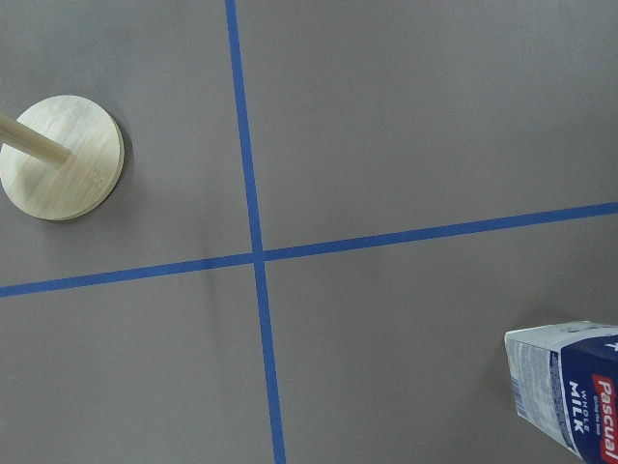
pixel 443,88 z distance from camera: 43.2 cm
pixel 111,440 z-depth: 41.7 cm
viewer distance to pixel 420,374: 39.9 cm
pixel 573,440 depth estimate: 28.2 cm
Euclidean pixel 111,440–pixel 573,440: 38.1 cm
distance camera to pixel 577,306: 39.4 cm
pixel 426,281 observed depth: 40.9 cm
